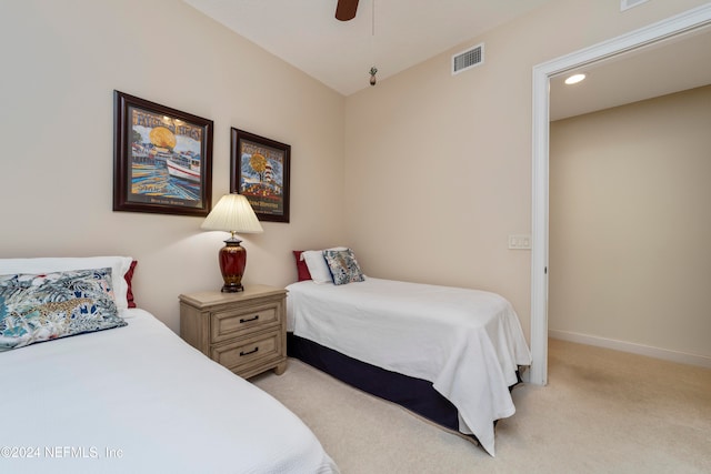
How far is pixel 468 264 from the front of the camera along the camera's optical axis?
8.36 feet

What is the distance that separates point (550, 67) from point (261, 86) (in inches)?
94.4

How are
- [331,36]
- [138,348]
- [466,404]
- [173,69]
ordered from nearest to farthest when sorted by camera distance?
1. [138,348]
2. [466,404]
3. [173,69]
4. [331,36]

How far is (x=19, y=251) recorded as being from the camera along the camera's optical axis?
1525mm

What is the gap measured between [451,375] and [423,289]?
91cm

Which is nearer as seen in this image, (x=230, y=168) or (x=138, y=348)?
(x=138, y=348)

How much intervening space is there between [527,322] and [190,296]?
2516 millimetres

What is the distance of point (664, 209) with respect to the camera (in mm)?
2648

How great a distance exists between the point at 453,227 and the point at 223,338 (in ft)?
6.84

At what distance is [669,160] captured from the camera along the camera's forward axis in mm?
2625

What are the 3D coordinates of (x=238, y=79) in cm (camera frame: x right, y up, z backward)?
(-102, 137, -248)

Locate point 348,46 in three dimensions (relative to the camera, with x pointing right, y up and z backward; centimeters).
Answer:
(-7, 177, -263)

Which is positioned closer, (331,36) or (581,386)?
(581,386)

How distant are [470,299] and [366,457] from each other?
1167 millimetres

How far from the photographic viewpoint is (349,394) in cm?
201

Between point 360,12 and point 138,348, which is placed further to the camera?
point 360,12

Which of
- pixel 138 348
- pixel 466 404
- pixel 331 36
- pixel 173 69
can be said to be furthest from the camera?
pixel 331 36

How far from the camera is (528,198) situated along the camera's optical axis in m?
2.22

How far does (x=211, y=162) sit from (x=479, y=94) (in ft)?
7.66

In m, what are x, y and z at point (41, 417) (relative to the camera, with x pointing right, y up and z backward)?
(-0.76, -0.44, -0.69)

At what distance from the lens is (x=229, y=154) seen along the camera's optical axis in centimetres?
242

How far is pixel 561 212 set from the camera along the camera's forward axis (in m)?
3.20

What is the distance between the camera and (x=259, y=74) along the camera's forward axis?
2.63 metres
